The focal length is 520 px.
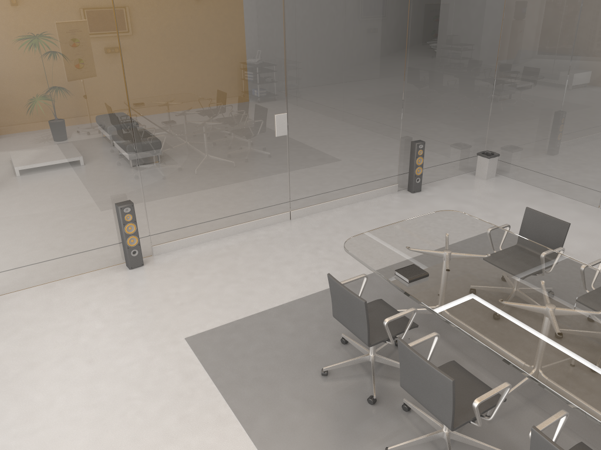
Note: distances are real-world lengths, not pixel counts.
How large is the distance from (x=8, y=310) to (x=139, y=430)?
7.01 ft

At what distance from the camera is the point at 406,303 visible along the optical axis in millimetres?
4692

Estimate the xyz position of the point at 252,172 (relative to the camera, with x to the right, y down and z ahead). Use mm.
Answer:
(-547, -594, 5883)

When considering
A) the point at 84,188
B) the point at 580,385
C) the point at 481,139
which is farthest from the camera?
the point at 481,139

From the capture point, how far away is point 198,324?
14.7 ft

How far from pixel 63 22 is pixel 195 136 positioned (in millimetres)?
1566

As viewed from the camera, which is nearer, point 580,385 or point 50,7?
point 580,385

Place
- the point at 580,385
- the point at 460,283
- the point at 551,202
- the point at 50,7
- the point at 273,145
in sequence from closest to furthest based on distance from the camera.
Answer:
the point at 580,385, the point at 460,283, the point at 50,7, the point at 273,145, the point at 551,202

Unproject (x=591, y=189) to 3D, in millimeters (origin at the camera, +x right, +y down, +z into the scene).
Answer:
(3682, -449, 6577)

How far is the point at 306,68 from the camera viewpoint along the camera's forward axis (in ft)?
18.9

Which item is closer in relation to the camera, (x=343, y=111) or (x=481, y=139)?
(x=343, y=111)

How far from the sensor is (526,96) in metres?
7.06

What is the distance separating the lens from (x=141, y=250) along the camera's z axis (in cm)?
553

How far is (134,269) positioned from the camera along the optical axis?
5.36 metres

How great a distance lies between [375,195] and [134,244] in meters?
3.26

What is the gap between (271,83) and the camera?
562cm

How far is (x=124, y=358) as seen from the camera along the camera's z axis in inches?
161

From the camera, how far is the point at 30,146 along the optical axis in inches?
182

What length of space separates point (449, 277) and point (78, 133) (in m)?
3.51

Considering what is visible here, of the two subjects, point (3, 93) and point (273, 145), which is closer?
point (3, 93)

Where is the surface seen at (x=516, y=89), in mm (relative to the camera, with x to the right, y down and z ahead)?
(2978, -1871, 7167)

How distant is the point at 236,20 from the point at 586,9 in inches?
163

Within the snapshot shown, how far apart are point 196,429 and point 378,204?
13.5 feet
